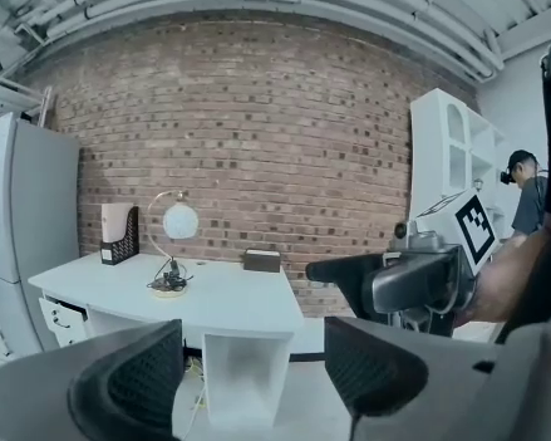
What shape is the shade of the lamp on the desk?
The lamp's shade is round, like a globe.
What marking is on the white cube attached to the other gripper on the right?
A black-and-white square fiducial marker
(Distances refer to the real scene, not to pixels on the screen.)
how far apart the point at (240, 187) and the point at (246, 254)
37.8 centimetres
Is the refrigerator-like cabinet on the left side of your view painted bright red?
No, it's pale grey.
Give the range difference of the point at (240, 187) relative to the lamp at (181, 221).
45.7 centimetres
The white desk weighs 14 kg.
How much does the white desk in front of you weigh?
14 kg
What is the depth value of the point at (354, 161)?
112.3 centimetres
